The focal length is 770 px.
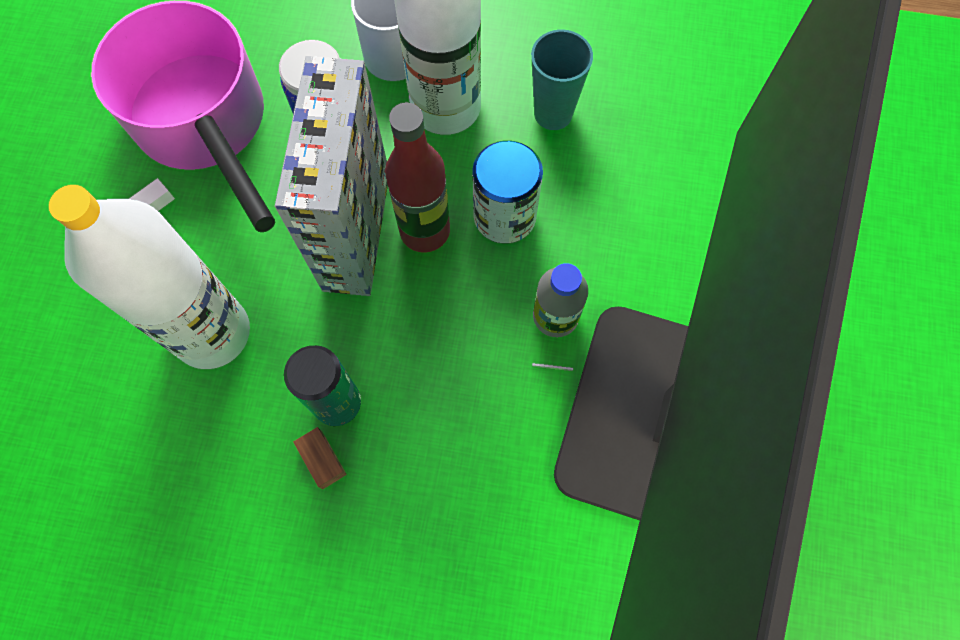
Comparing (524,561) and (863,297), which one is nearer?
(524,561)

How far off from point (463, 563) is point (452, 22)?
542 mm

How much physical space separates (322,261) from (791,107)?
46.0cm

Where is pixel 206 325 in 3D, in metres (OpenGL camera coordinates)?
(-0.269, -0.005, -0.756)

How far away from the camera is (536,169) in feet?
2.64

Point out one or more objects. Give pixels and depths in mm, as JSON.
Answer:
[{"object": "can", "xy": [506, 191], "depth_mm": 796}, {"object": "bottle", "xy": [416, 182], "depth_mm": 749}]

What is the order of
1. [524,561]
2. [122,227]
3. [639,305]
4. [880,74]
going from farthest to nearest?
1. [639,305]
2. [524,561]
3. [122,227]
4. [880,74]

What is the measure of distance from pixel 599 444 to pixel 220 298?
41.7cm

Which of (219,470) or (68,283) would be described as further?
(68,283)

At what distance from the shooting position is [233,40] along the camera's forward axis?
91.7 centimetres

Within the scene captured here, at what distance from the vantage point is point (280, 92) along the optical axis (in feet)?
3.16

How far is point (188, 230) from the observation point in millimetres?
904

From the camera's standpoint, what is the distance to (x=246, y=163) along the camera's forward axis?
0.93 meters

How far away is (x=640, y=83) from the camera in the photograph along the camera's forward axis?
96.7cm

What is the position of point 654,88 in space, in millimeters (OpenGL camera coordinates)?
(219, 290, -964)

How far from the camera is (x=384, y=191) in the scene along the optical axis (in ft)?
2.96

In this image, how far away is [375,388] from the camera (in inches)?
33.17

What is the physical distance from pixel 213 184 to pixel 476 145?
1.050ft
